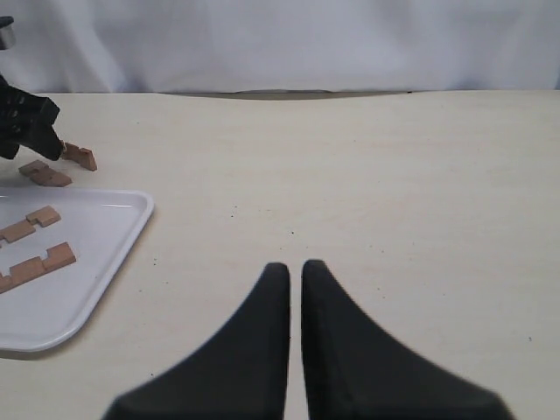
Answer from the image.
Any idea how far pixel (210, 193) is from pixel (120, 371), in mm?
213 mm
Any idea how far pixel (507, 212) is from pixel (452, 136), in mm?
154 mm
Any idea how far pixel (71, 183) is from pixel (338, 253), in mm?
309 mm
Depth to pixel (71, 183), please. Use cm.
48.7 cm
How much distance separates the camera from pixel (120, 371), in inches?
11.5 in
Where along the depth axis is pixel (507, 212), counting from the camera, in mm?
433 mm
